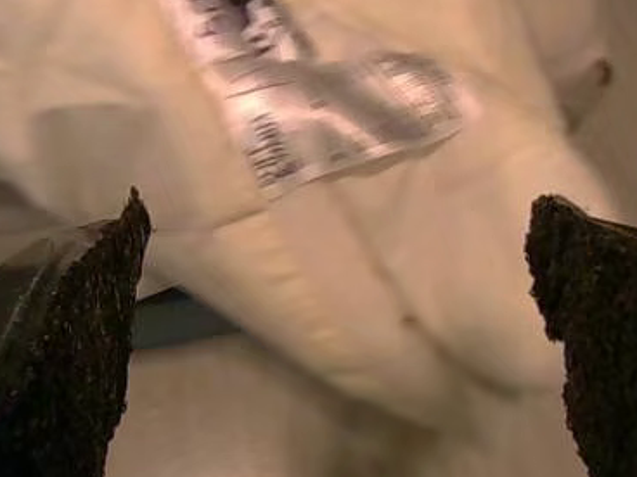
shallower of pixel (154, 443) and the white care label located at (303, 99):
white care label located at (303, 99)
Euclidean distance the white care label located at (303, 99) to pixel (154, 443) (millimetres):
540
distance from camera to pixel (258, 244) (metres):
0.247
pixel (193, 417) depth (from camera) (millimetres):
712
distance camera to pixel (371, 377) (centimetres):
27.5
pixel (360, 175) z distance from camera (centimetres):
24.8
